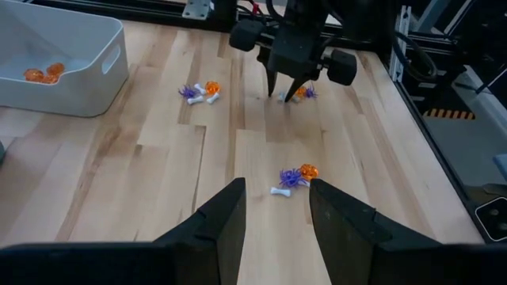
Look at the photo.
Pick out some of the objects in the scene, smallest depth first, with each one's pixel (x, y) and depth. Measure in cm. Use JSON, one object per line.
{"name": "purple plastic spider", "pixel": [293, 177], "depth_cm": 33.4}
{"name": "orange pumpkin", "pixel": [309, 172], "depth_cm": 33.9}
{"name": "orange pumpkin", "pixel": [36, 75], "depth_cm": 37.2}
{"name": "orange pumpkin", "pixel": [49, 78], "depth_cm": 37.7}
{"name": "orange pumpkin", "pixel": [56, 69], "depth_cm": 38.8}
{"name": "light gray plastic bin", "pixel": [91, 47], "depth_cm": 40.2}
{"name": "purple plastic spider", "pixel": [188, 92], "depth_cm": 41.3}
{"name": "orange pumpkin", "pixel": [211, 88], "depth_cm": 42.3}

